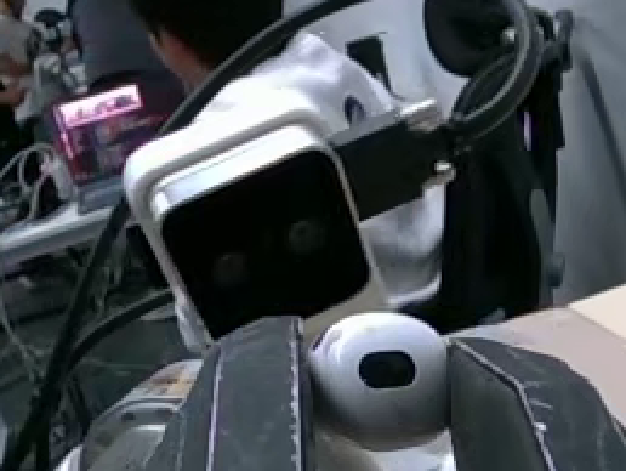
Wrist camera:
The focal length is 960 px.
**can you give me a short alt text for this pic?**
a gripper with dark fingers holds a white earbud in front of a boxy camera module, with a person in white behind.

**Depth to pixel <107, 426>, please. (in millimeters) No need to be exact.**
307 mm

**How far is the earbuds at <374, 384> to pixel <268, 173>, in millimeters? No need to be exact.**
103 mm

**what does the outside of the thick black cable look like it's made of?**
rubber or flexible plastic

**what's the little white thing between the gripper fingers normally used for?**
listening to audio

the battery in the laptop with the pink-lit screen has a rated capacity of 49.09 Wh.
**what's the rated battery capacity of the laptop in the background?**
it's rated at 49.09 Wh.

**please estimate depth for the earbuds at <374, 384>
(in millimeters) No need to be exact.**
100 mm

